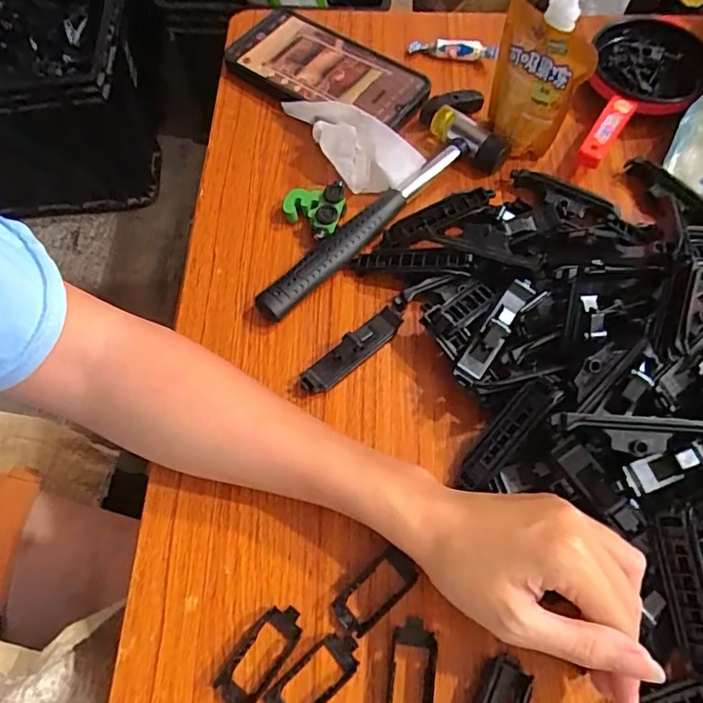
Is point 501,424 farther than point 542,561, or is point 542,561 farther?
point 501,424

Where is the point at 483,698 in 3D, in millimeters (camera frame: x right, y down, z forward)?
(65, 172, 276)

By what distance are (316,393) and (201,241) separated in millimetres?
144

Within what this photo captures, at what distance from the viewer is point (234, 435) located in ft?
0.944

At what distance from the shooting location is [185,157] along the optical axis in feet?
4.430

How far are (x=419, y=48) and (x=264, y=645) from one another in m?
0.471

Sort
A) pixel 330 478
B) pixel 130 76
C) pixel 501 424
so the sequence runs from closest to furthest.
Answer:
pixel 330 478 < pixel 501 424 < pixel 130 76

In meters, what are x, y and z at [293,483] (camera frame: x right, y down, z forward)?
(-0.030, 0.068, 0.287)

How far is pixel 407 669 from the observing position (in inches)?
11.06

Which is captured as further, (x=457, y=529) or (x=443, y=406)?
(x=443, y=406)

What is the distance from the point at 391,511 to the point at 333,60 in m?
0.368

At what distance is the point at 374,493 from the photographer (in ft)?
0.901

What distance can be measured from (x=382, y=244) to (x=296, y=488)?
7.36 inches

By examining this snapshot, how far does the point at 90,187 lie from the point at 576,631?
1.330 meters

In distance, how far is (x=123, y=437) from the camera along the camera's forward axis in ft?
0.998

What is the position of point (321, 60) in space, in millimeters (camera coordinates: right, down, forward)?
(-25, -239, 457)

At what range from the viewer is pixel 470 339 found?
33.8 centimetres

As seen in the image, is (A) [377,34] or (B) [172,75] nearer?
(A) [377,34]

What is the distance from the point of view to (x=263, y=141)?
1.451 ft

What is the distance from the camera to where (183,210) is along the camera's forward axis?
1249mm

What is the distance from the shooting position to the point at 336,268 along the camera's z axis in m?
0.374

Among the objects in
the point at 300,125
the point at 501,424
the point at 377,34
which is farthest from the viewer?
the point at 377,34

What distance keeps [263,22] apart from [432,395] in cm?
36.6
